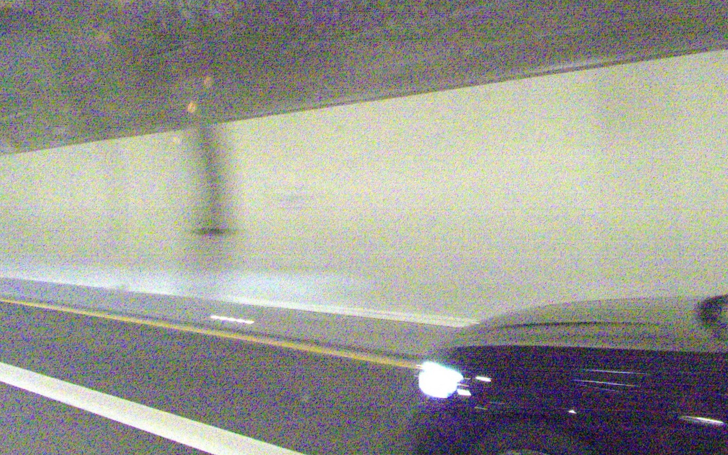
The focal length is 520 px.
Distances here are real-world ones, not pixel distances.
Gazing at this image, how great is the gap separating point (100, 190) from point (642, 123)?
10.7 metres

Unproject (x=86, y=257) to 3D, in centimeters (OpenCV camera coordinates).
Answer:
(-608, 62, 1177)

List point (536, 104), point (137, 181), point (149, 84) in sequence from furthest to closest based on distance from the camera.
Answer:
point (137, 181) > point (149, 84) > point (536, 104)

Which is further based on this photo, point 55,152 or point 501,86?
point 55,152

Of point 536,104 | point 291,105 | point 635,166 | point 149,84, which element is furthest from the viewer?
point 149,84

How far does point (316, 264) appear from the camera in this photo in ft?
26.8

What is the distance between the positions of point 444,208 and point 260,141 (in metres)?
3.49

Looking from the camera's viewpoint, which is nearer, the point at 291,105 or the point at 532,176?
the point at 532,176

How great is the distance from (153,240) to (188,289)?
1.61 metres

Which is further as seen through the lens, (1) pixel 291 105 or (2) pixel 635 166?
(1) pixel 291 105

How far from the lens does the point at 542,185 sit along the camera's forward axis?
630 centimetres

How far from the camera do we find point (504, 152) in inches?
256

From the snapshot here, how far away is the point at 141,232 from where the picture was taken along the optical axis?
1086 centimetres

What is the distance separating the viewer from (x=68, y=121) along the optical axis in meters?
11.6

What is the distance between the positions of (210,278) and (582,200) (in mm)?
6382

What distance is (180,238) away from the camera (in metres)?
10.1

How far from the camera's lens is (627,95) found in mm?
5596

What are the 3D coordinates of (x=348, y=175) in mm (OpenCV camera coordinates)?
(-229, -759, 7907)

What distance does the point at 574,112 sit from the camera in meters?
5.95

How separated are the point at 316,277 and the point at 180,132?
12.9 ft

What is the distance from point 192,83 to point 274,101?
1.62 m

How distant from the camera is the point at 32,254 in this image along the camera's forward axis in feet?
43.1

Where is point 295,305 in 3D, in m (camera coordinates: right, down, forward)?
(-1.05, 1.16, 8.22)
